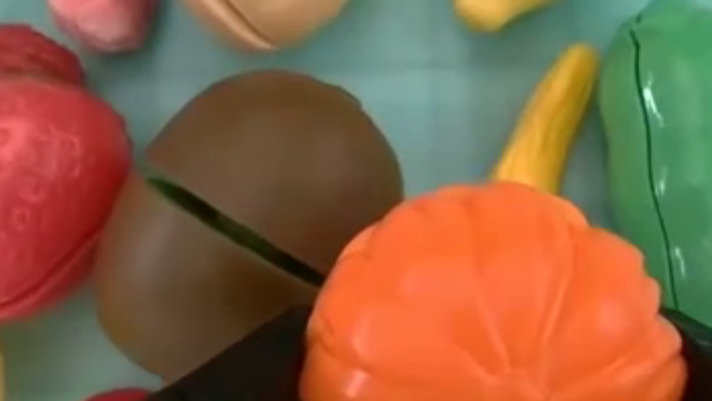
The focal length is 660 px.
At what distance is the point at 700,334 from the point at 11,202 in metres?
0.118

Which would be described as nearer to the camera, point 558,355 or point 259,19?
point 558,355

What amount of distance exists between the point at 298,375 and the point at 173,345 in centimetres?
3.7

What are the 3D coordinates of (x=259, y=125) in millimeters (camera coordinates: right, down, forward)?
(-17, -13, 118)

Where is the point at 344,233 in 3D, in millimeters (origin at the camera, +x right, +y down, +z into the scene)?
(-2, 6, 119)

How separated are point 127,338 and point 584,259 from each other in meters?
0.086

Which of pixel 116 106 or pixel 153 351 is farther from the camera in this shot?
pixel 116 106

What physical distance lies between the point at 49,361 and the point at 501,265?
0.125 meters

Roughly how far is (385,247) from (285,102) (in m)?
0.049

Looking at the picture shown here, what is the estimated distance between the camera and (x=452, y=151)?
16.4 cm

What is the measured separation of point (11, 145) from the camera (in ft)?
0.413

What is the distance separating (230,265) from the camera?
114mm

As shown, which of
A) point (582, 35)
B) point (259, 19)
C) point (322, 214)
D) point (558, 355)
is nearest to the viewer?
point (558, 355)

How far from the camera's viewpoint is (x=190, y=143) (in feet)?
0.393

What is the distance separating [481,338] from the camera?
0.237 feet

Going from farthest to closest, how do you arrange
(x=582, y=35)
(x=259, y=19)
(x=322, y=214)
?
(x=582, y=35) > (x=259, y=19) > (x=322, y=214)

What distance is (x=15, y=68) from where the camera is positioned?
0.493 ft

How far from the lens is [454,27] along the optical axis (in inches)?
6.73

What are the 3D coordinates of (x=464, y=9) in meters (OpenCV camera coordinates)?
(0.025, -0.044, 0.152)

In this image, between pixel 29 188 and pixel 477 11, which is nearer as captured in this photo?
pixel 29 188

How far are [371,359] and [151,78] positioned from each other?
0.123 m

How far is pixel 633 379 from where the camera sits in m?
0.072

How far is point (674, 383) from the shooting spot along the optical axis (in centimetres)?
7.5
